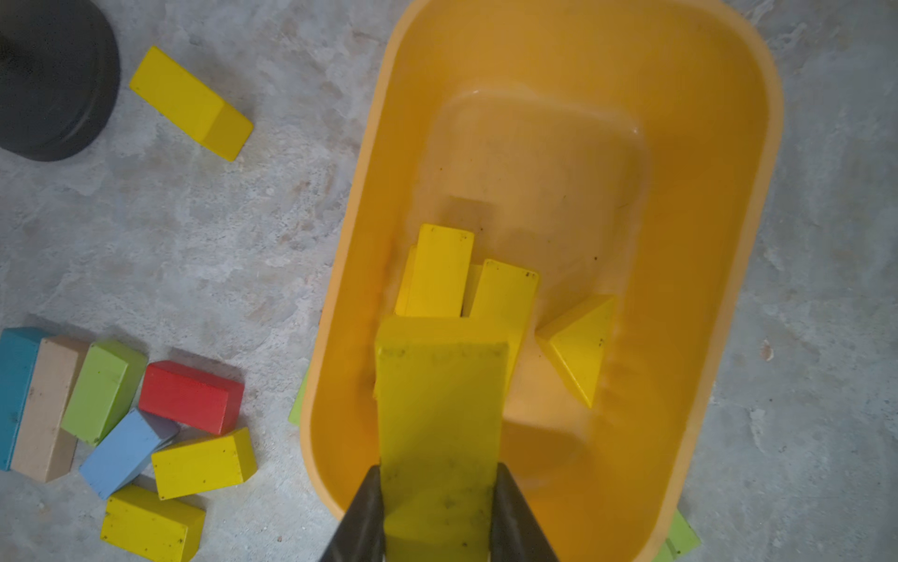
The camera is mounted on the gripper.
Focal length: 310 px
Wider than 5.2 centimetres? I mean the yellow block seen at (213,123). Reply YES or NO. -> NO
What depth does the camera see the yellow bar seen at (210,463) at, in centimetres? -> 20.4 centimetres
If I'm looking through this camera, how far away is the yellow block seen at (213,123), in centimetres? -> 19.0 centimetres
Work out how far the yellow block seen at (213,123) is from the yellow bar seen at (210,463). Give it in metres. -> 0.198 metres
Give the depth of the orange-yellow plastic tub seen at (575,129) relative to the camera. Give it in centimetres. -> 19.1 centimetres
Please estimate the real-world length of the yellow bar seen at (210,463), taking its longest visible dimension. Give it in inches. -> 2.5 inches
